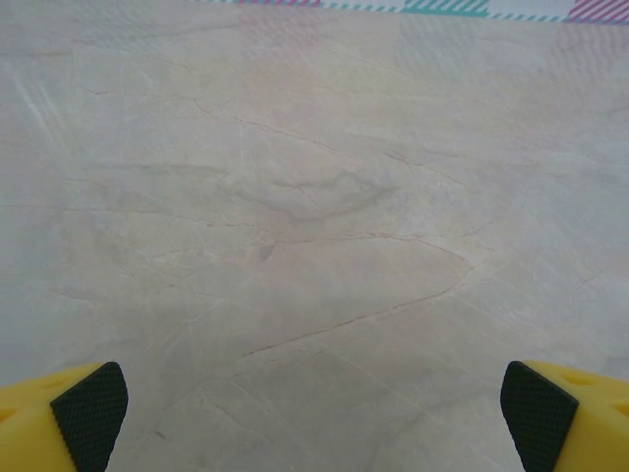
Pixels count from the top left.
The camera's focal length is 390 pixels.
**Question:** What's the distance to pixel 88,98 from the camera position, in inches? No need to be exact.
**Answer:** 10 in

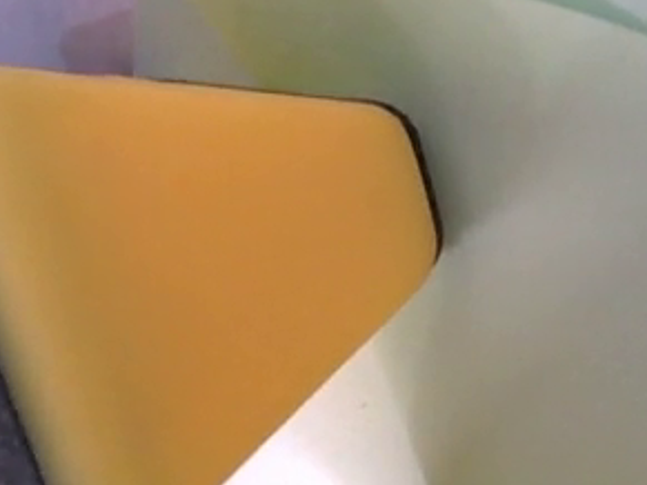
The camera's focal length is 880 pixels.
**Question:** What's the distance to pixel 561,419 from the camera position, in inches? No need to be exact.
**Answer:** 3 in

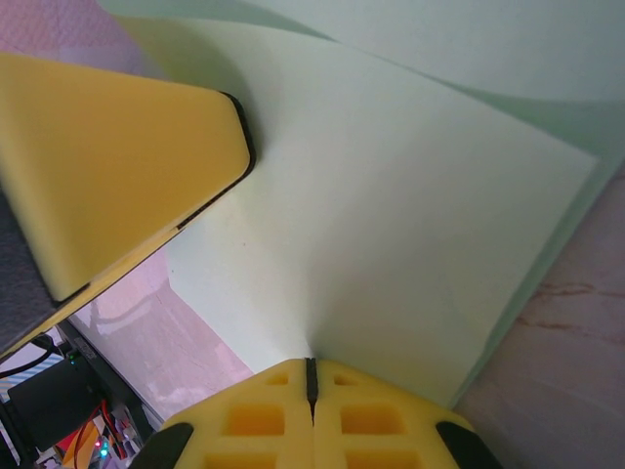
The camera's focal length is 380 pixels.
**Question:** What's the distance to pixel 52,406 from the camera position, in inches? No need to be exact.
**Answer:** 13 in

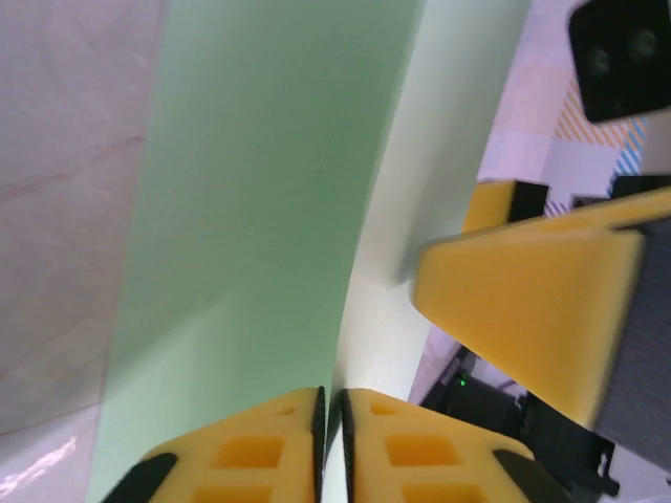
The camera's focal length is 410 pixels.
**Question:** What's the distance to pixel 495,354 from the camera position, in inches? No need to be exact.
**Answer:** 3 in

